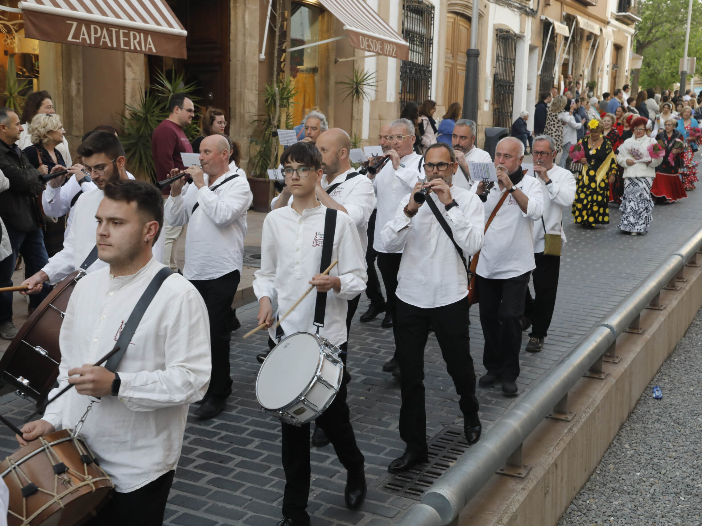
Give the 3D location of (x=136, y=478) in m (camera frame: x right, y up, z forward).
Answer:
(-0.74, -0.74, 2.80)

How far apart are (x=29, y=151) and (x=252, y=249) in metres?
3.78

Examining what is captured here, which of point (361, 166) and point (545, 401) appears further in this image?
point (361, 166)

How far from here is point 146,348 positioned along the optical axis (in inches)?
112

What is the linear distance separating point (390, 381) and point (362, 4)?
36.9 feet

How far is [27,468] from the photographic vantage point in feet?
8.24

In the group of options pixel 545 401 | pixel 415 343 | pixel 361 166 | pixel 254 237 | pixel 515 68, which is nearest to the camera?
pixel 545 401

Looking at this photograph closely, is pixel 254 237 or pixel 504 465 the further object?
pixel 254 237

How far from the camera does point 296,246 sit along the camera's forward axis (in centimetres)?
433

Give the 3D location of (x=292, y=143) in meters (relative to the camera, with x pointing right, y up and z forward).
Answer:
(-0.54, 1.12, 7.61)

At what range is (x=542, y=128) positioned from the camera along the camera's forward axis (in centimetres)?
2161

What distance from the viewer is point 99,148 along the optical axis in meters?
4.40

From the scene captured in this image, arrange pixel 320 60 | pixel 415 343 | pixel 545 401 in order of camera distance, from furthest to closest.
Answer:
pixel 320 60, pixel 415 343, pixel 545 401

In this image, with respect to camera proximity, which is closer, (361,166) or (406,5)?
(361,166)

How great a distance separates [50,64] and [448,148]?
770 cm

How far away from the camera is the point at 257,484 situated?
4.52 m

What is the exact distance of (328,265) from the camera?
4.26m

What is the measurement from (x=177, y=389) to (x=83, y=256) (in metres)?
2.08

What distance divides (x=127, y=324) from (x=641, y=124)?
42.2 feet

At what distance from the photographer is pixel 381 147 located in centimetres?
757

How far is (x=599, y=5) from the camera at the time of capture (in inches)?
1413

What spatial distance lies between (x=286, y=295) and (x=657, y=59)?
48342mm

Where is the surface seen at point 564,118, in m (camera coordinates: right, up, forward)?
(5.21, 3.54, 20.07)
